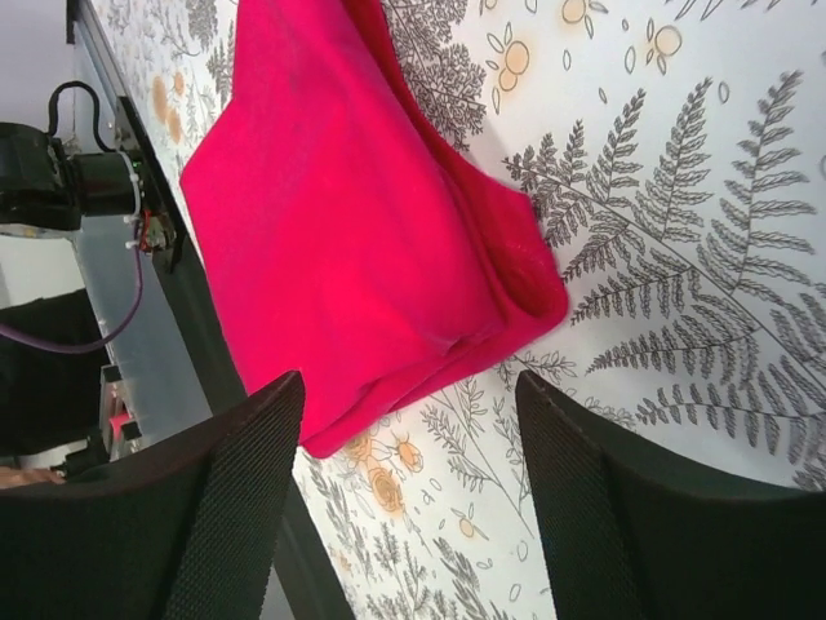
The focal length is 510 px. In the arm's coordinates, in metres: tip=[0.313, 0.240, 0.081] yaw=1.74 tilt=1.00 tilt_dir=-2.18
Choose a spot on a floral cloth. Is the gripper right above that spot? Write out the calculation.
Floral cloth: at (658, 128)
Where the gripper would land: (517, 345)
Offset right in the image ≈ 0.037 m
Offset up in the image ≈ 0.072 m
Image right, in the arm's axes = (cos(yaw), sin(yaw)) = (cos(1.74), sin(1.74)) = (-0.168, 0.986)
Image up, in the arm's axes = (-sin(yaw), cos(yaw)) = (-0.986, -0.168)
Move = offset right × image right + offset up × image up = 0.037 × (-0.168, 0.986) + 0.072 × (-0.986, -0.168) = (-0.077, 0.024) m
Goal = tip + move = (0.313, 0.240) + (-0.077, 0.024) = (0.236, 0.264) m
Length of the move = √((-0.077)² + 0.024²) = 0.081 m
Lined up (within 0.02 m)? 0.081 ≥ 0.02, so no
